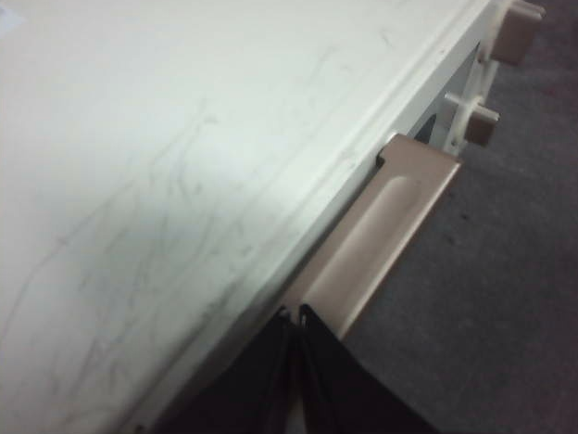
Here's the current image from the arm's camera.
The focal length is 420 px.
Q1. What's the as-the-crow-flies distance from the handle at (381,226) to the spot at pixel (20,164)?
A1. 13.2 centimeters or so.

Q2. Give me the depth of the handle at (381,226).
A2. About 13.2 centimeters.

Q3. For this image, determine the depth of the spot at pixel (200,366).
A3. Approximately 11.8 centimeters.

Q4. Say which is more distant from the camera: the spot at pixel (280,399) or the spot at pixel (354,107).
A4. My answer is the spot at pixel (354,107).

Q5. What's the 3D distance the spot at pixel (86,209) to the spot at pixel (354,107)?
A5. Just about 9.8 centimeters.

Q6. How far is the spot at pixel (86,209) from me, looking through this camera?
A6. Roughly 14.4 centimeters from the viewpoint.

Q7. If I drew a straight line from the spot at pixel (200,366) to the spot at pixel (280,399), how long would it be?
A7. Around 3.3 centimeters, point to point.

